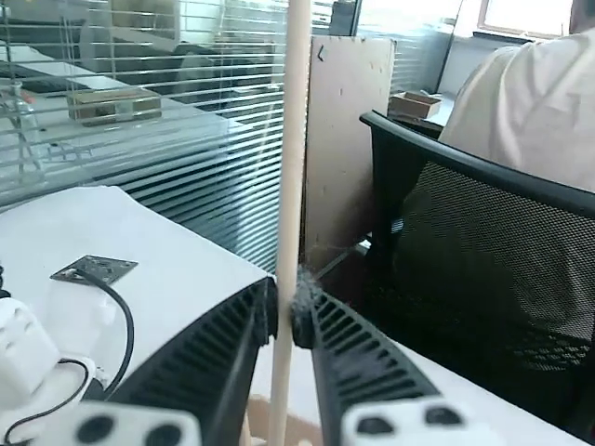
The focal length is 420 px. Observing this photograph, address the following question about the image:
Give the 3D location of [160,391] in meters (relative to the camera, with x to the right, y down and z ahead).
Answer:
(-0.026, 0.035, 0.084)

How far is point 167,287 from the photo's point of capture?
1.743 feet

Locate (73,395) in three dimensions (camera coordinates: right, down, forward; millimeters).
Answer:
(-208, 170, 403)

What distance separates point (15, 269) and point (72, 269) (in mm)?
67

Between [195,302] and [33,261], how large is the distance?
0.225 meters

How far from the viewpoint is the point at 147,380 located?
8.7 centimetres

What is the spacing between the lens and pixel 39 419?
381 mm

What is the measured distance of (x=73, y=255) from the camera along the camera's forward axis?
568mm

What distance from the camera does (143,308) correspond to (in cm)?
49.6

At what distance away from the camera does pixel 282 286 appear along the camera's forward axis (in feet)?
0.435

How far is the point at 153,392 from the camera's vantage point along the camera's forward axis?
3.28 inches

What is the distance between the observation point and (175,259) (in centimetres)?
58.1

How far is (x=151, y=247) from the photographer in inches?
23.57

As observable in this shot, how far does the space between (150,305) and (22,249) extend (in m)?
0.211

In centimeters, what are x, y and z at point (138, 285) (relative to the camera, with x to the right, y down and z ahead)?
(-19.2, 8.7, 53.0)

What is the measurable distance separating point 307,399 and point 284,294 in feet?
1.117
